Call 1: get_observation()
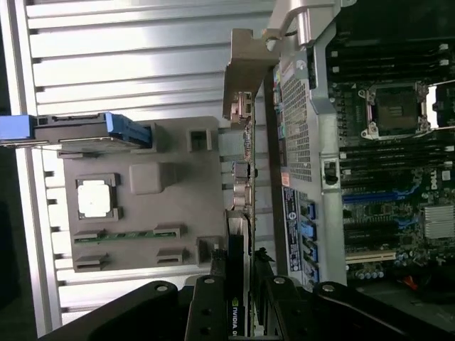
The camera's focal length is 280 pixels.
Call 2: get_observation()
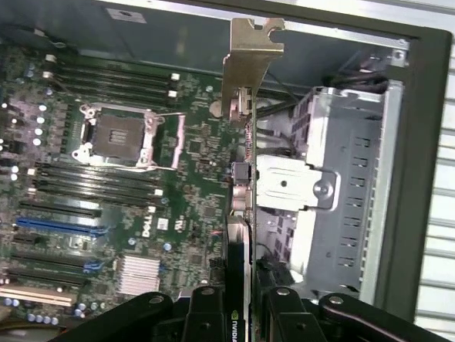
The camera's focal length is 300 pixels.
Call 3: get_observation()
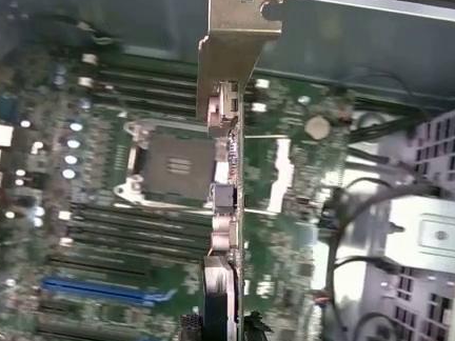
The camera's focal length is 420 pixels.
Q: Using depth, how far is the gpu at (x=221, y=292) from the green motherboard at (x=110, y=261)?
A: The segment joining the gpu at (x=221, y=292) and the green motherboard at (x=110, y=261) has a length of 23.9 centimetres.
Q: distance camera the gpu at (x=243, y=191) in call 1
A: The distance between the lens and the gpu at (x=243, y=191) in call 1 is 14.9 centimetres.
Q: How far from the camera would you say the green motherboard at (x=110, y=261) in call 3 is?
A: By my estimate, the green motherboard at (x=110, y=261) in call 3 is 34.7 centimetres from the camera.
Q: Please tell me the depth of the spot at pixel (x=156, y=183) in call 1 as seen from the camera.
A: Relative to the camera, the spot at pixel (x=156, y=183) in call 1 sits at a depth of 25.5 centimetres.
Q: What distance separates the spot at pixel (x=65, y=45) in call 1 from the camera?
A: The distance from the camera to the spot at pixel (x=65, y=45) in call 1 is 39.3 centimetres.
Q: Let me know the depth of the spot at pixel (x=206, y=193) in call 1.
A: The z-distance from the camera to the spot at pixel (x=206, y=193) in call 1 is 39.8 centimetres.
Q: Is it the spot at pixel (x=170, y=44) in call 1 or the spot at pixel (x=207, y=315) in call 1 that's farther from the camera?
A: Comparing the spot at pixel (x=207, y=315) in call 1 and the spot at pixel (x=170, y=44) in call 1, the more distant object is the spot at pixel (x=170, y=44) in call 1.
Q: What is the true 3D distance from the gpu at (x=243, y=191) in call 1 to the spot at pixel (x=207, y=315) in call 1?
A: The real-world distance between the gpu at (x=243, y=191) in call 1 and the spot at pixel (x=207, y=315) in call 1 is approximately 7.4 centimetres.
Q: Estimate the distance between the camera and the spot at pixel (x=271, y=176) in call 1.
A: The range from the camera to the spot at pixel (x=271, y=176) in call 1 is 38.7 centimetres.
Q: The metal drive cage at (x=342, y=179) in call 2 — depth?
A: The depth at the metal drive cage at (x=342, y=179) in call 2 is 28.6 centimetres.
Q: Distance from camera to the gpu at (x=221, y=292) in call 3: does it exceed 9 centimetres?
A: yes
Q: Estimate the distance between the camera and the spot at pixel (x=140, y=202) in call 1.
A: The depth of the spot at pixel (x=140, y=202) in call 1 is 39.5 centimetres.
